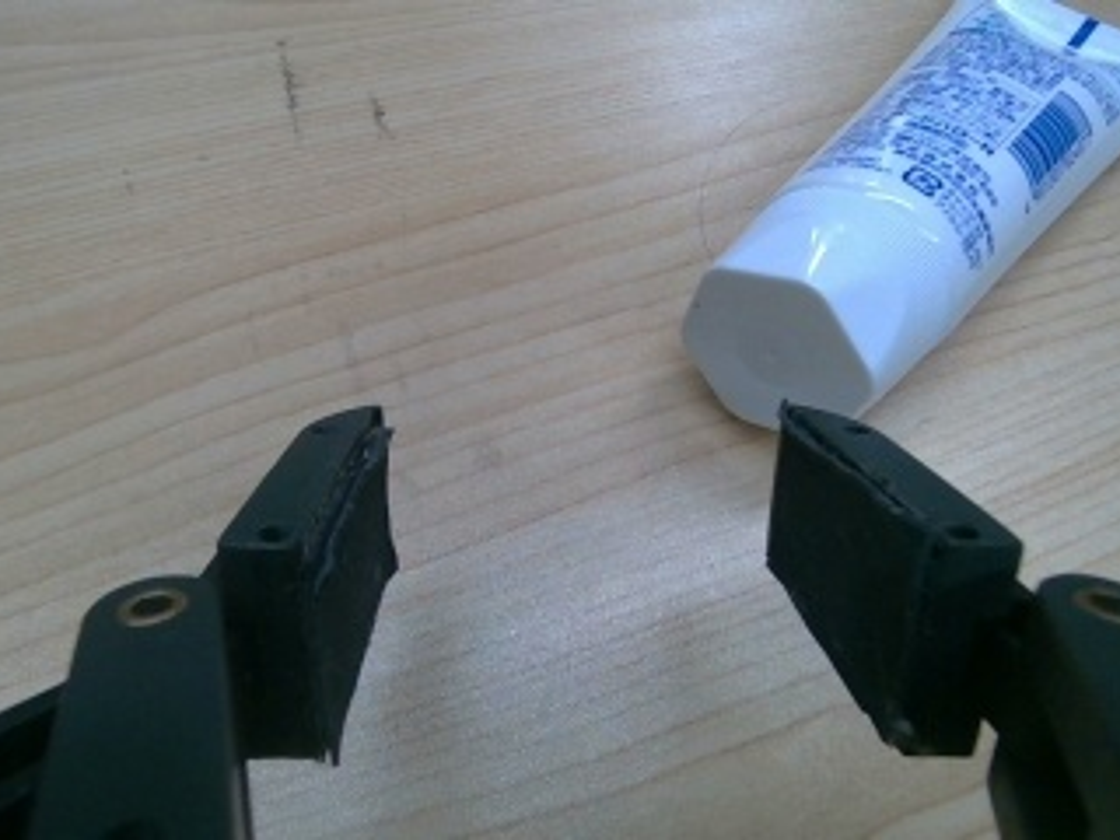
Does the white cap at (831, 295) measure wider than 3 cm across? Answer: yes
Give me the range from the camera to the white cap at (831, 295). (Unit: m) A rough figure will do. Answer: 0.12 m
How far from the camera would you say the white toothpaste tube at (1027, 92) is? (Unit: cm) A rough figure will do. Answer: 15 cm
